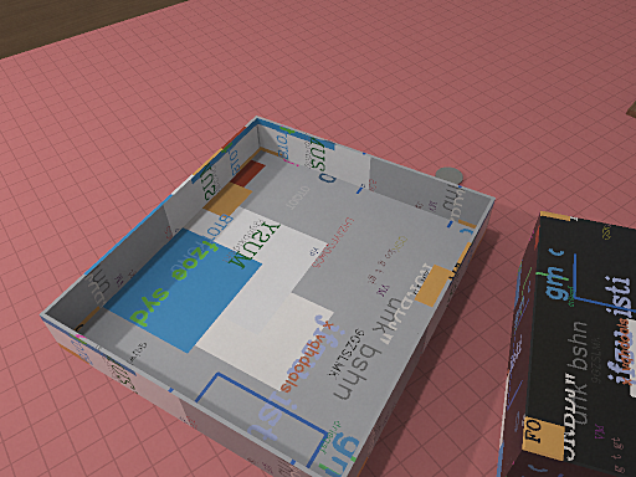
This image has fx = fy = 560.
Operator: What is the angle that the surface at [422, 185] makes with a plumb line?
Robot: ~0 deg
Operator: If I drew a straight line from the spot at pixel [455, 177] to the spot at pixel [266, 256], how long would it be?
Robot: ~14 cm
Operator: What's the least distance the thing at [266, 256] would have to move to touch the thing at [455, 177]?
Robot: ~3 cm
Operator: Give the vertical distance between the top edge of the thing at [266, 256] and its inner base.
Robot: ~3 cm
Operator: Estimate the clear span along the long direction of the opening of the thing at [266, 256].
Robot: ~18 cm
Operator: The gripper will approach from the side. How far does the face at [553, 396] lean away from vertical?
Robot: ~90 deg
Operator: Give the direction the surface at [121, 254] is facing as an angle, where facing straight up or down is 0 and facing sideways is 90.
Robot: ~89 deg
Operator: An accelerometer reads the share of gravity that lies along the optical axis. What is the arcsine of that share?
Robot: ~48 deg
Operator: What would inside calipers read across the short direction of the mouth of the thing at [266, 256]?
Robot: ~16 cm
